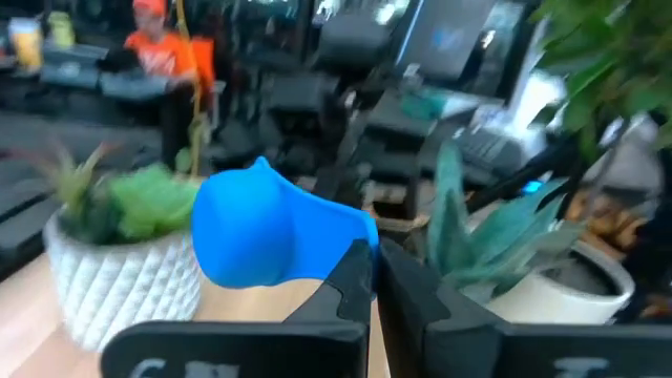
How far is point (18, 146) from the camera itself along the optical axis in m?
2.512

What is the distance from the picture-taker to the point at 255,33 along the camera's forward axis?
2582 millimetres

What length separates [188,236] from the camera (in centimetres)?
34.2

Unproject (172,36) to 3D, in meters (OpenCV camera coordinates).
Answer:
(-1.083, -1.020, 2.196)

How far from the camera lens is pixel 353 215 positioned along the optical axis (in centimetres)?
11.4

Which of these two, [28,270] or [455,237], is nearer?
[455,237]

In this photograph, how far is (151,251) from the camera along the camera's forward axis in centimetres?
30.5

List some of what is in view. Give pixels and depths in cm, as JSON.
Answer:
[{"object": "bowl", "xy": [264, 231], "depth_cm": 12.6}]

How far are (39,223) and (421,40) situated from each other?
1025 mm

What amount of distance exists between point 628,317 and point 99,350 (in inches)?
32.14

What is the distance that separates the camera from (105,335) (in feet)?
1.058

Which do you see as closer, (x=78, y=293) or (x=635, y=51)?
(x=635, y=51)

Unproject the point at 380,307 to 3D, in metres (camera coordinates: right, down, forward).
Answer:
(0.011, 0.031, 0.092)

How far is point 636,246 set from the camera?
0.644 metres

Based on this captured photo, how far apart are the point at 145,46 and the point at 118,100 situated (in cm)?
65.3

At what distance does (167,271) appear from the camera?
1.062 ft

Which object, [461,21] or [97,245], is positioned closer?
[97,245]

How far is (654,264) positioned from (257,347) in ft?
2.719
